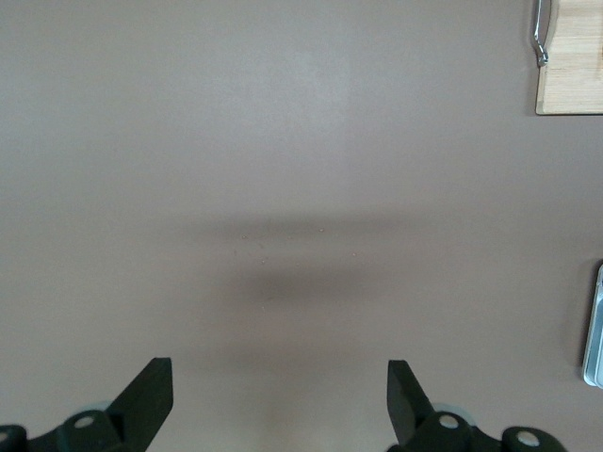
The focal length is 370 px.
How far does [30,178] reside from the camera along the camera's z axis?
1.648 feet

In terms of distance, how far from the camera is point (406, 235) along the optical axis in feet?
1.719

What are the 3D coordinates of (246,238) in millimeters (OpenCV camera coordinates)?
(-83, 12, 523)

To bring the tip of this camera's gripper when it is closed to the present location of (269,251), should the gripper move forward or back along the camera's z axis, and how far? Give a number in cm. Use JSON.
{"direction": "forward", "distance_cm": 36.4}

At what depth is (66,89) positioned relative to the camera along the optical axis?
0.476 meters

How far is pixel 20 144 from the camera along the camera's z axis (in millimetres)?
492

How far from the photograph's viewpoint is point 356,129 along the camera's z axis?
0.490 m

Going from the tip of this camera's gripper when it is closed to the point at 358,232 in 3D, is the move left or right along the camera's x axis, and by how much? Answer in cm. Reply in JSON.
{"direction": "right", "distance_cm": 8.8}

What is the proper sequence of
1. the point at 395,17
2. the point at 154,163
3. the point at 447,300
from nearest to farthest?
the point at 395,17
the point at 154,163
the point at 447,300

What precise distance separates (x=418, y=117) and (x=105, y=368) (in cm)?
60.0

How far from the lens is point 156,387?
13.6 centimetres

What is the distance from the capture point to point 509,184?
50.7cm

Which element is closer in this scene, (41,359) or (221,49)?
(221,49)

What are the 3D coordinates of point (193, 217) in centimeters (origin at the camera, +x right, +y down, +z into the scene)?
(-15.7, -1.7, 51.6)

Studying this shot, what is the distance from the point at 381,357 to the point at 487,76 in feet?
1.404

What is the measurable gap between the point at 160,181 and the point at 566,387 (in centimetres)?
70.2

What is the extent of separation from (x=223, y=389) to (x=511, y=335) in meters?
0.458

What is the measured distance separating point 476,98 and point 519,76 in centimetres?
6.1

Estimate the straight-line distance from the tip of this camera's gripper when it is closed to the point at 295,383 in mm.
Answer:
451

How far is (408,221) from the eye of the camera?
1.704ft

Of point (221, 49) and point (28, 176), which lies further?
point (28, 176)

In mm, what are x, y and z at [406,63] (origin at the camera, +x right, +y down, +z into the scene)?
(133, -216, 471)

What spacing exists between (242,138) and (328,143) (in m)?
0.116

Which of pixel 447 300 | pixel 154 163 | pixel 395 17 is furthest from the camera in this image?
pixel 447 300

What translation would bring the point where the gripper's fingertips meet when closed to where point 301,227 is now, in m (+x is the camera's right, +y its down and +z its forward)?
(0.006, -0.066, 0.356)

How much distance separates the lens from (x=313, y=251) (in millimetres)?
529

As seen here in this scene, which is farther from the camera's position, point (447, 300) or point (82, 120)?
point (447, 300)
